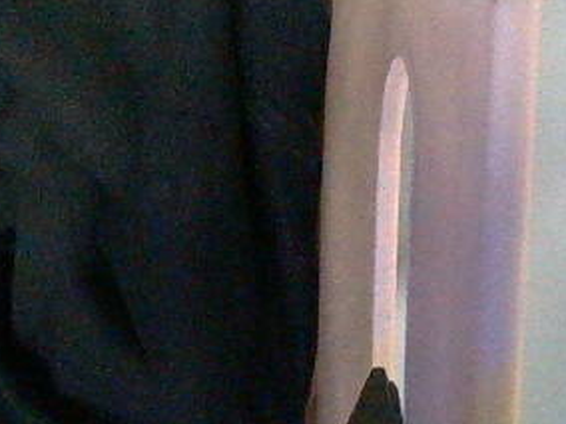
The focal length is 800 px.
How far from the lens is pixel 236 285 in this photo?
0.633ft

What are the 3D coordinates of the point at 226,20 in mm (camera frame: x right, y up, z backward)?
(-14, 47, -196)

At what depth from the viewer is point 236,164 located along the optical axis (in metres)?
0.195

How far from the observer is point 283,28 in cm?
19.5

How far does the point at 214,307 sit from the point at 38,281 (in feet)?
0.158

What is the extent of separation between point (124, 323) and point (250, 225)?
4.0 cm

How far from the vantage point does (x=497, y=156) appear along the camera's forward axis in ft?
0.206

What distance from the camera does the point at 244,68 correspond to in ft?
0.647

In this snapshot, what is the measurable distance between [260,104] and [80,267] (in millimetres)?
62

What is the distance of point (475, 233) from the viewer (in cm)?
6.6

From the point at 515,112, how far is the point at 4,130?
0.590 feet

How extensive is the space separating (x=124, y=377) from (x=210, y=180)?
0.177 ft

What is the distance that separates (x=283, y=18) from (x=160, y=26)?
3.1cm

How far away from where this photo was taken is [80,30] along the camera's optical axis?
205mm

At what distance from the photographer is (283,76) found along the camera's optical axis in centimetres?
19.4

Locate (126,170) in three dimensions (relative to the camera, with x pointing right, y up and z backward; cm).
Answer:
(-3.9, 1.0, -20.0)

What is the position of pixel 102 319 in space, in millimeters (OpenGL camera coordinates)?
(-45, -27, -202)

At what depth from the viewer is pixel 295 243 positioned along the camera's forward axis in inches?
7.57
